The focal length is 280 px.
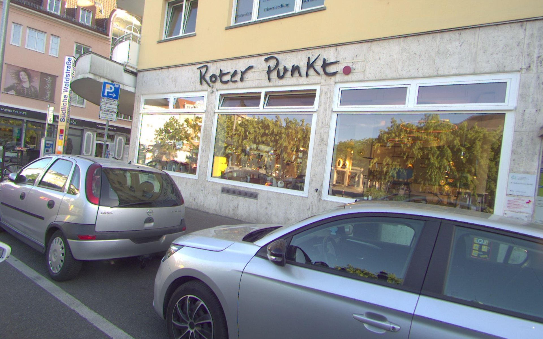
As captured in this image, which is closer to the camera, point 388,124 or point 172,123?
point 388,124

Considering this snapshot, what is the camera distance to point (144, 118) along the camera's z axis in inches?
401

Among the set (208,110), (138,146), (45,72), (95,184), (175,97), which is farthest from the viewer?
(45,72)

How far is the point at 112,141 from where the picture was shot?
26.4 m

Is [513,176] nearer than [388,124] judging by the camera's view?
Yes

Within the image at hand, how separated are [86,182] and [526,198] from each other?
21.5 ft

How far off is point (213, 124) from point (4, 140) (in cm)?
2646

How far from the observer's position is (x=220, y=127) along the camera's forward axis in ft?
27.7

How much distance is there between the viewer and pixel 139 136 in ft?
32.9

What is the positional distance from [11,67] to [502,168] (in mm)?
29326

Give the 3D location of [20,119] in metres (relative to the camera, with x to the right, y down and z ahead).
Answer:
(-19.21, -4.25, 21.28)

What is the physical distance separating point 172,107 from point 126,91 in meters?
2.39

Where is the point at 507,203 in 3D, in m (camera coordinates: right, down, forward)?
(4.01, 0.43, 4.77)

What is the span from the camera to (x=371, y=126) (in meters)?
11.2

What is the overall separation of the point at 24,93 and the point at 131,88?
18006mm

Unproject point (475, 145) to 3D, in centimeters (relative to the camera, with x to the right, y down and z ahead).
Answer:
(818, -125, 1128)

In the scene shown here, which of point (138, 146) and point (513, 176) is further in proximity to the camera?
point (138, 146)

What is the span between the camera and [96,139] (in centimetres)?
2472

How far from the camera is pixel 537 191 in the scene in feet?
14.9

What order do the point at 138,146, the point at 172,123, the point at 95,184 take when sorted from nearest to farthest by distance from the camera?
1. the point at 95,184
2. the point at 138,146
3. the point at 172,123

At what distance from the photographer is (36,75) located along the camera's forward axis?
71.1 feet

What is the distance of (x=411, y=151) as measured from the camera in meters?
14.9

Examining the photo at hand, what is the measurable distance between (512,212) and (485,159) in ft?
13.0
